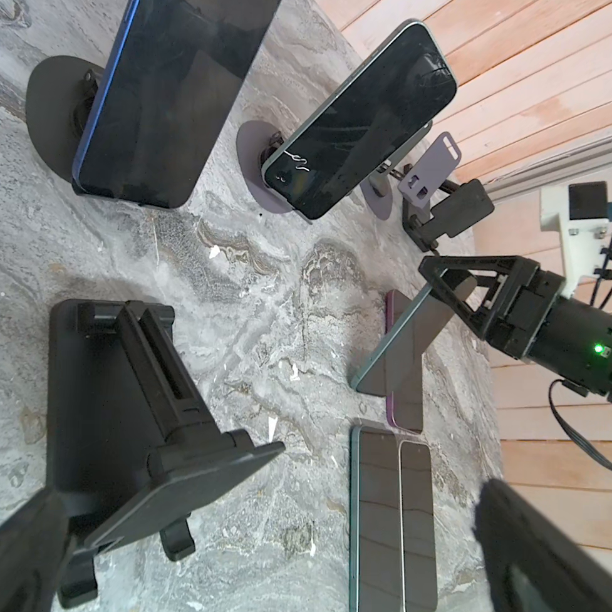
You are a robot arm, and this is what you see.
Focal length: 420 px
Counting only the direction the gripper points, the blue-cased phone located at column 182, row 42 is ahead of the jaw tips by 15.6 cm.
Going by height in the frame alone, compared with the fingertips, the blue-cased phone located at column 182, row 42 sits higher.
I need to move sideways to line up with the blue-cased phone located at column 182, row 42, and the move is 4.1 cm to the left.
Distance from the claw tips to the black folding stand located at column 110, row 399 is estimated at 15.5 cm.
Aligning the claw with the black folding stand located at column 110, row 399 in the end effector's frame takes 8.5 cm to the left and 7.3 cm down.
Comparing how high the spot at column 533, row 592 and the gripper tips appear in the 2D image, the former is lower.
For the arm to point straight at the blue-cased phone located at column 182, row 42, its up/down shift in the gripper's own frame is 8.5 cm up.
